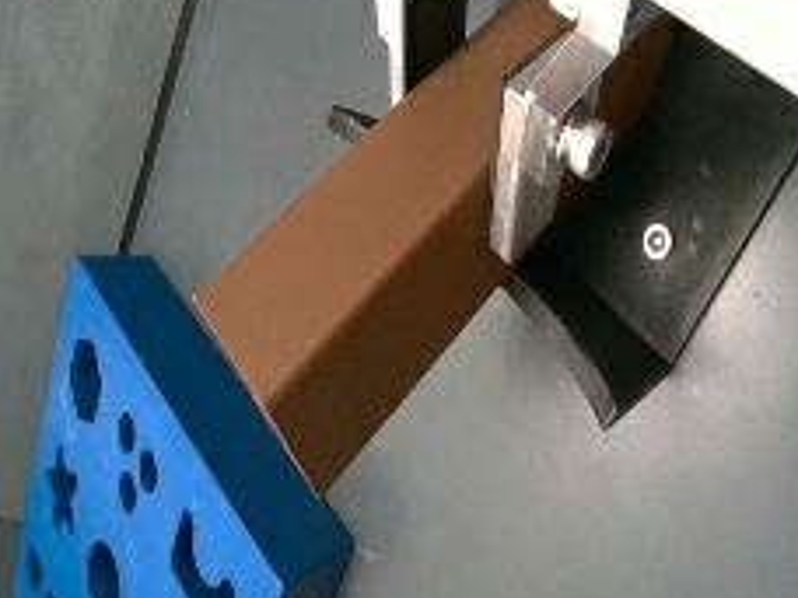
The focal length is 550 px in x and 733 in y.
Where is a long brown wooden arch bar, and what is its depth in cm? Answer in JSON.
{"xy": [358, 288], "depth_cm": 11.1}
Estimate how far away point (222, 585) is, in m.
0.302
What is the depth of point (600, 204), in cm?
20.6
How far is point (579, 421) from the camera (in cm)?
22.0
